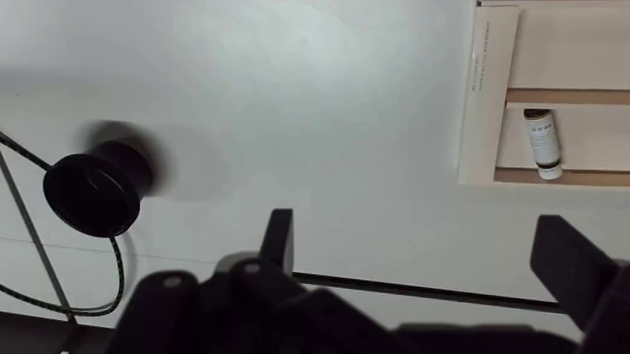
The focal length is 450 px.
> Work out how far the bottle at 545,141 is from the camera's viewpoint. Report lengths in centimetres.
approx. 36.3 cm
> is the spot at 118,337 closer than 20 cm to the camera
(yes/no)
yes
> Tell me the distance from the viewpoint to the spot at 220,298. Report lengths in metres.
approx. 0.113 m
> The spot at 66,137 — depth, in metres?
approx. 0.461 m
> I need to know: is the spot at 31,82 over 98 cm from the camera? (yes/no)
no
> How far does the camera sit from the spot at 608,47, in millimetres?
approx. 329 mm
